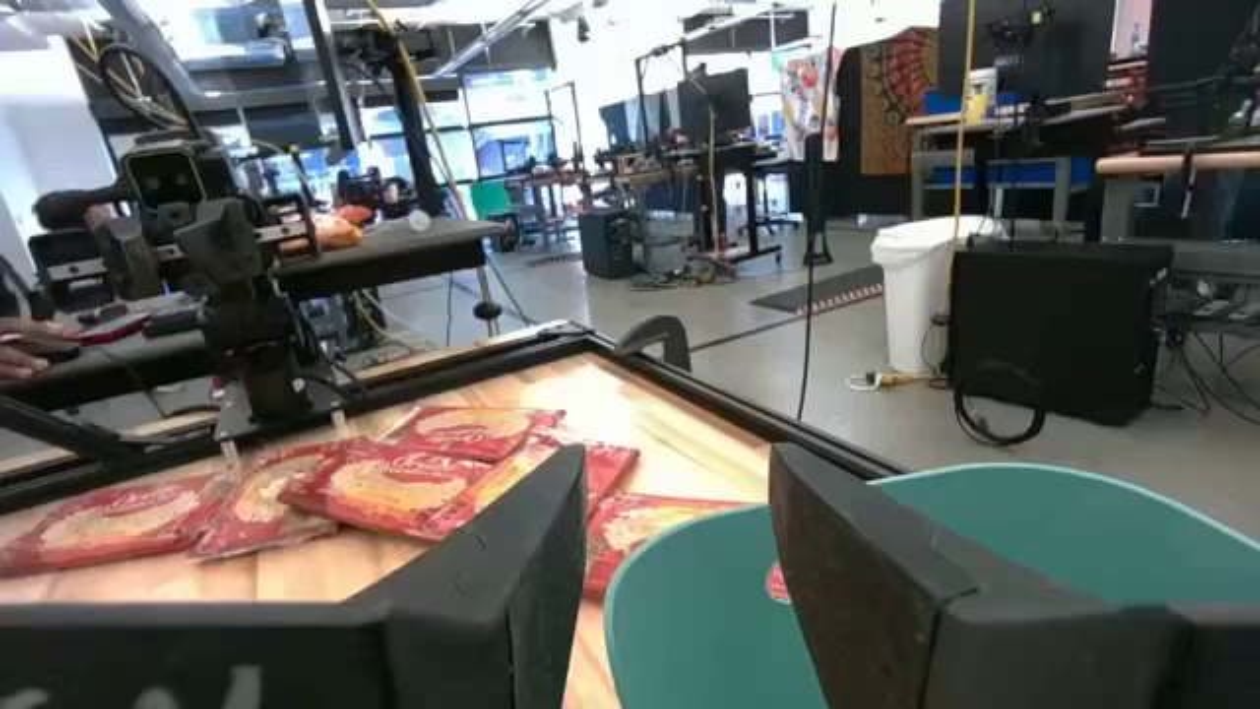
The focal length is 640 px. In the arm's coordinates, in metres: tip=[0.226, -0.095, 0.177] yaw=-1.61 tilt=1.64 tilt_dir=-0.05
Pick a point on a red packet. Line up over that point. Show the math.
Red packet: pixel (632, 518)
Going straight down, the gripper lands: below the image
Error right in the image: about -0.029 m
Error up in the image: about 0.296 m
Image right, in the arm's axes = (cos(yaw), sin(yaw)) = (cos(-1.61), sin(-1.61)) = (-0.039, -0.999)
Image up, in the arm's axes = (-sin(yaw), cos(yaw)) = (0.999, -0.039)
Move = error right * image right + error up * image up = -0.029 * (-0.039, -0.999) + 0.296 * (0.999, -0.039) = (0.297, 0.017) m
New position = tip + move = (0.226, -0.095) + (0.297, 0.017) = (0.523, -0.078) m
Length of the move = sqrt(0.297^2 + 0.017^2) = 0.297 m
Lined up to begin with (within 0.02 m)? 0.297 >= 0.02, so no
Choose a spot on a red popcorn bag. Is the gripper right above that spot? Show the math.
Red popcorn bag: pixel (378, 489)
Going straight down, the gripper lands: below the image
Error right in the image: about -0.222 m
Error up in the image: about 0.339 m
Image right, in the arm's axes = (cos(yaw), sin(yaw)) = (cos(-1.61), sin(-1.61)) = (-0.039, -0.999)
Image up, in the arm's axes = (-sin(yaw), cos(yaw)) = (0.999, -0.039)
Move = error right * image right + error up * image up = -0.222 * (-0.039, -0.999) + 0.339 * (0.999, -0.039) = (0.347, 0.209) m
New position = tip + move = (0.226, -0.095) + (0.347, 0.209) = (0.573, 0.114) m
Length of the move = sqrt(0.347^2 + 0.209^2) = 0.405 m
Lined up (within 0.02 m)? 0.405 >= 0.02, so no
